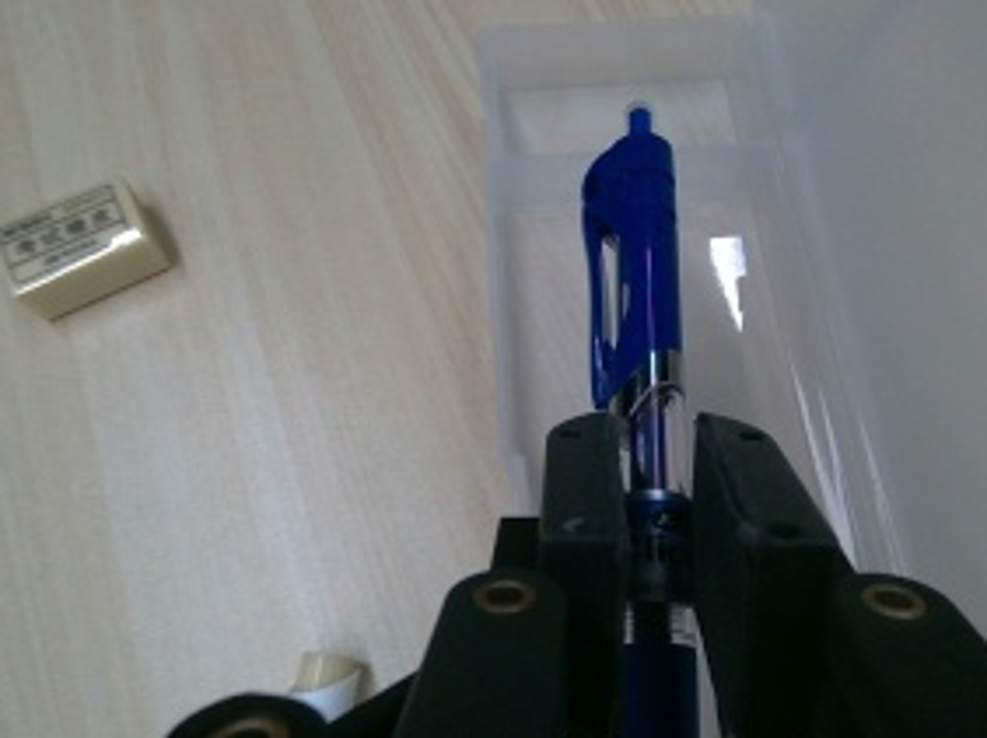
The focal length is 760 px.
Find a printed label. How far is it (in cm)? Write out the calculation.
Location: (82, 250)
Edges: (6, 258), (121, 206)
Apparent span = √((121 - 6)² + (258 - 206)²) = 126 px
Actual span ≈ 2.8 cm
Depth = focal length · actual span / apparent span = 760 · 2.8 / 126 = 16.9 cm
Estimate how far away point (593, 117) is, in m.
0.21
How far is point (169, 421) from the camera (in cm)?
17.4
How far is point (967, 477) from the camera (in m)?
0.14
